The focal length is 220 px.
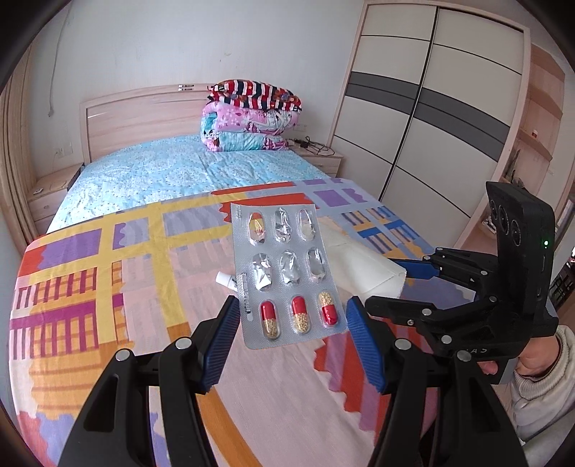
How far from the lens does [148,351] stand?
0.542ft

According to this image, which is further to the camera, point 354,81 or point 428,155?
point 354,81

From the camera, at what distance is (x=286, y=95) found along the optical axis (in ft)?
4.321

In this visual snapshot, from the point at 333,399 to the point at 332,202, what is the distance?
14.56 inches

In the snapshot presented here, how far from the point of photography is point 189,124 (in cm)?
144.2

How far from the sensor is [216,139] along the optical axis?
1.271 meters

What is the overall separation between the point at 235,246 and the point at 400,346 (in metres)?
0.105

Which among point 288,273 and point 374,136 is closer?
point 288,273

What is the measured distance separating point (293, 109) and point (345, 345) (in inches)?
63.00

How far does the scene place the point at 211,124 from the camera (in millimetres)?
1357

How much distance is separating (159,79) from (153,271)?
1.712 m

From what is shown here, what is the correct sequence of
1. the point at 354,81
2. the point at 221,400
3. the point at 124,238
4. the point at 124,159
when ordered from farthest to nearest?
the point at 354,81 > the point at 124,159 > the point at 124,238 > the point at 221,400

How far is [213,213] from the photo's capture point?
1.129 ft

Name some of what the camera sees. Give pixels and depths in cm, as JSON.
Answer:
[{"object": "blister pack", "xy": [287, 273], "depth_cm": 12.7}]

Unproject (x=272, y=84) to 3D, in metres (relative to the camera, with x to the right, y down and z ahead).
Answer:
(-0.179, -1.409, 1.540)

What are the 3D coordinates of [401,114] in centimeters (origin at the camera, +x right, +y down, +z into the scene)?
(93.4, -113.6, 148.4)

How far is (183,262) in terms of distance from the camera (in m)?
0.258

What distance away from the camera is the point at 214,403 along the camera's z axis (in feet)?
0.496
